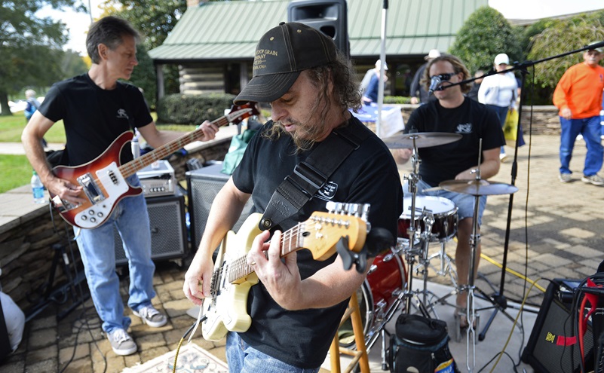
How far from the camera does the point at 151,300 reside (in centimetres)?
376

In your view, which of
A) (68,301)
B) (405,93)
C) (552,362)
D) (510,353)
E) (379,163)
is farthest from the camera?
(405,93)

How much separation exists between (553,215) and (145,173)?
16.5ft

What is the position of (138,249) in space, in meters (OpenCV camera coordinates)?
(-1.19, 0.46, 3.23)

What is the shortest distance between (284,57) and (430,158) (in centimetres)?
239

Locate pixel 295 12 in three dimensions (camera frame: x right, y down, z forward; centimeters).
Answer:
(-6, -150, 380)

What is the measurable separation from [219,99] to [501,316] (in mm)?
13229

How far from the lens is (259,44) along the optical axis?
5.09 ft

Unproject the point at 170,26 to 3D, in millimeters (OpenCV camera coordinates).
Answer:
(-7850, -9510, 26312)

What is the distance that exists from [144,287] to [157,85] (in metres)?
15.8

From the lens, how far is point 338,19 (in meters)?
3.61

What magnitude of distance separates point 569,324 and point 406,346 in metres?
0.87

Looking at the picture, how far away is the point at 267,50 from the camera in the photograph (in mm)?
1466

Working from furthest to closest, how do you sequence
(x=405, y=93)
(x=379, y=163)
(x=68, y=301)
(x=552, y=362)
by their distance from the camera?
(x=405, y=93) > (x=68, y=301) > (x=552, y=362) > (x=379, y=163)

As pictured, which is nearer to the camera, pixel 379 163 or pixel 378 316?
pixel 379 163

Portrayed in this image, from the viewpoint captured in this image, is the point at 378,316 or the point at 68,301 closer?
the point at 378,316

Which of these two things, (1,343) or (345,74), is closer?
(345,74)

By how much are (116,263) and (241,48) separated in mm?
13218

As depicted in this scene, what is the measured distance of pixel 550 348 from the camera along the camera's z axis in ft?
8.38

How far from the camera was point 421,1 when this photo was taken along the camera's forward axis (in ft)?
49.8

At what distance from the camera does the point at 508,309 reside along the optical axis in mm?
3518

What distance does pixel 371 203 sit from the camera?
4.38ft

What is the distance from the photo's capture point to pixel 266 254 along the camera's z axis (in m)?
1.30
